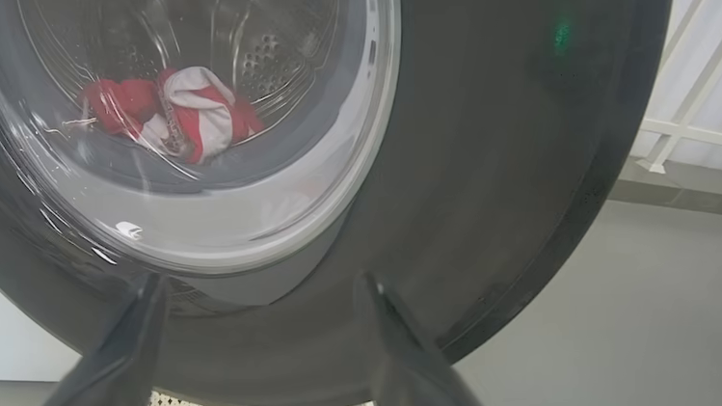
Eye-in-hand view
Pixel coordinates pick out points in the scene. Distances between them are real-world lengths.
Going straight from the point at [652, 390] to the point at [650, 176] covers one hundred four centimetres.
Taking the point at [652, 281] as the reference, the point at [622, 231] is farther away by twenty-two centimetres.
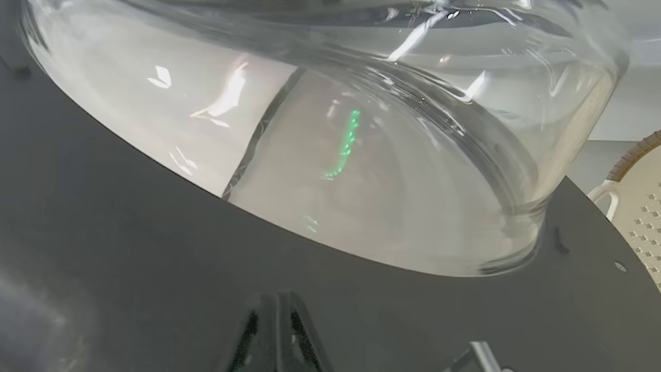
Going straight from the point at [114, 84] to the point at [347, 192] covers nine centimetres.
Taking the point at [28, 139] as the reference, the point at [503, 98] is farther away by ten centimetres.
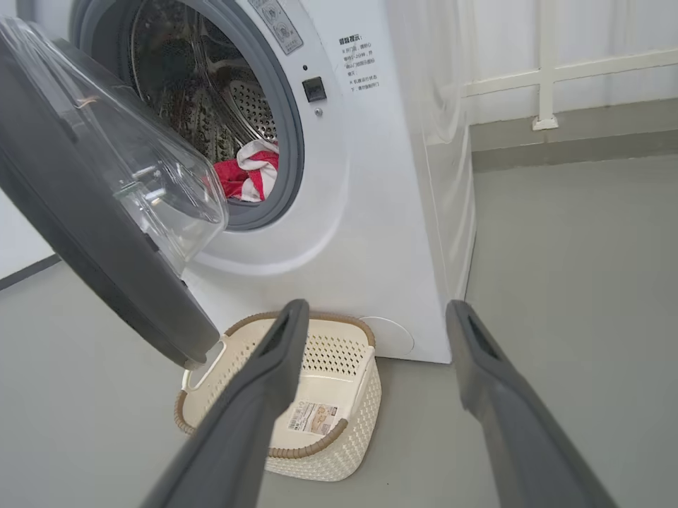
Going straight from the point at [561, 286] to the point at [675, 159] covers sixty-three centimetres.
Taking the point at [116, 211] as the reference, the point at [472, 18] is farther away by eighty-six centimetres.
